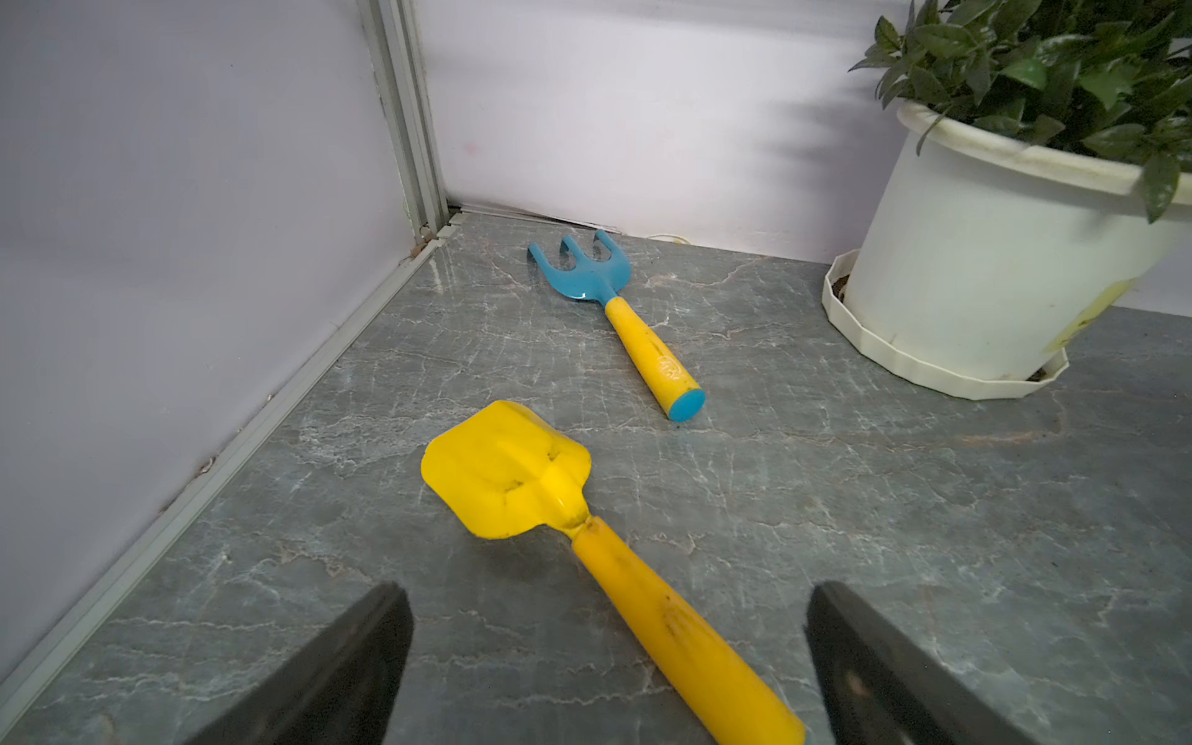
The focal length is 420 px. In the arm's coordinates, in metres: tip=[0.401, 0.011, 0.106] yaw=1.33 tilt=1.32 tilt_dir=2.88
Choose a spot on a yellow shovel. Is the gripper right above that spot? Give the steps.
Yellow shovel: at (506, 472)
Where the gripper would land: (587, 712)
Gap right in the image ≈ -0.041 m
Gap up in the image ≈ 0.080 m
Image right, in the arm's axes = (cos(yaw), sin(yaw)) = (cos(1.33), sin(1.33)) = (0.238, 0.971)
Image up, in the arm's axes = (-sin(yaw), cos(yaw)) = (-0.971, 0.238)
Move = gap right × image right + gap up × image up = -0.041 × (0.238, 0.971) + 0.080 × (-0.971, 0.238) = (-0.087, -0.021) m
Target = tip + move = (0.401, 0.011) + (-0.087, -0.021) = (0.314, -0.010) m
Length of the move = √((-0.087)² + (-0.021)²) = 0.089 m
Lined up (within 0.02 m)? 0.089 ≥ 0.02, so no
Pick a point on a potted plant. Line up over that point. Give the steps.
Potted plant: at (1037, 200)
Where the gripper would land: (587, 712)
Gap right in the image ≈ 0.215 m
Gap up in the image ≈ 0.166 m
Image right, in the arm's axes = (cos(yaw), sin(yaw)) = (cos(1.33), sin(1.33)) = (0.238, 0.971)
Image up, in the arm's axes = (-sin(yaw), cos(yaw)) = (-0.971, 0.238)
Move = gap right × image right + gap up × image up = 0.215 × (0.238, 0.971) + 0.166 × (-0.971, 0.238) = (-0.110, 0.248) m
Target = tip + move = (0.401, 0.011) + (-0.110, 0.248) = (0.291, 0.259) m
Length of the move = √((-0.110)² + 0.248²) = 0.271 m
Lined up to begin with (within 0.02 m)? 0.271 ≥ 0.02, so no
